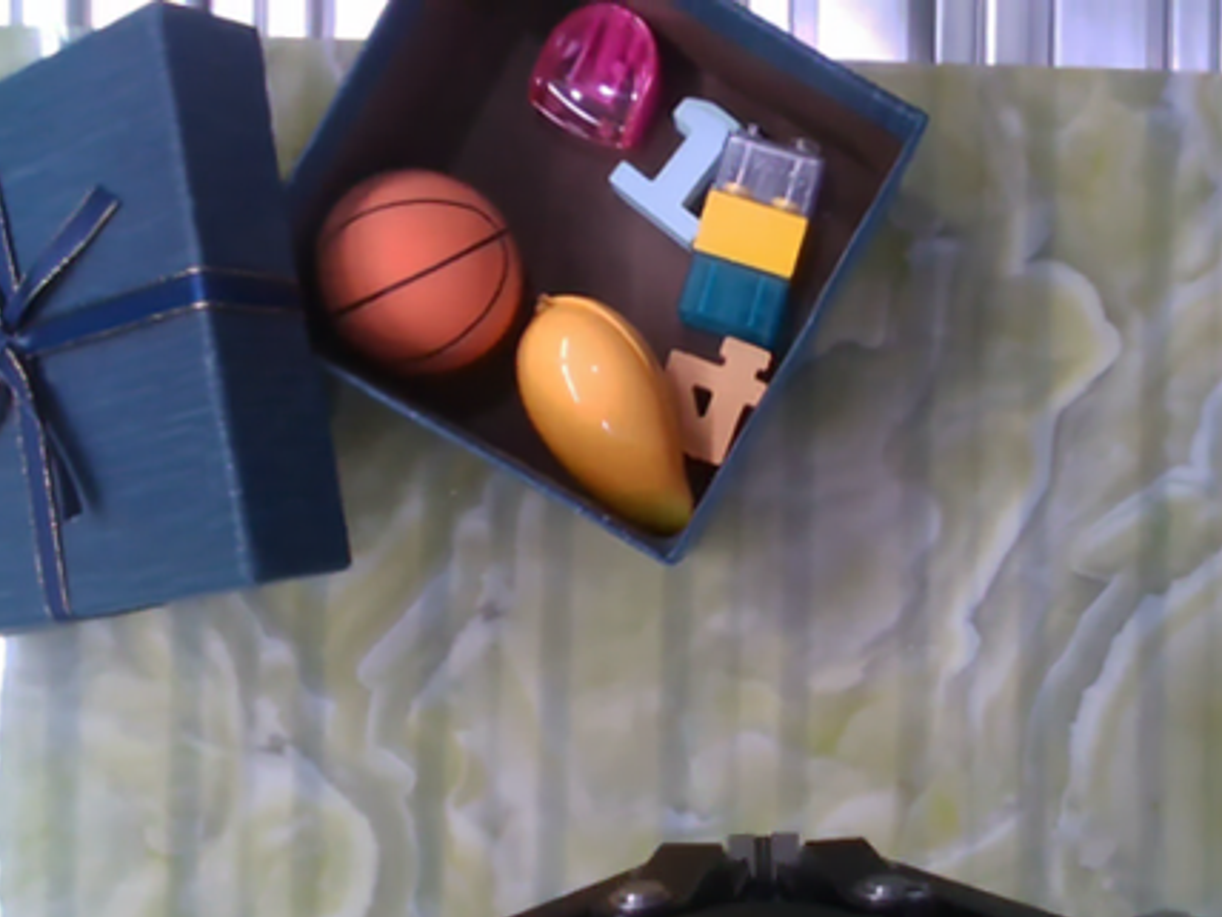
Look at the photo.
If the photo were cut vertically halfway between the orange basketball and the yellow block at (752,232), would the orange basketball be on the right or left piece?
Left
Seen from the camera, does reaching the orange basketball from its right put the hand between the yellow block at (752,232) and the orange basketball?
Yes
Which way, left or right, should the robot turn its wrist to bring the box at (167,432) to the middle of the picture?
Left
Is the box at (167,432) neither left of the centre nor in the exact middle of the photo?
No
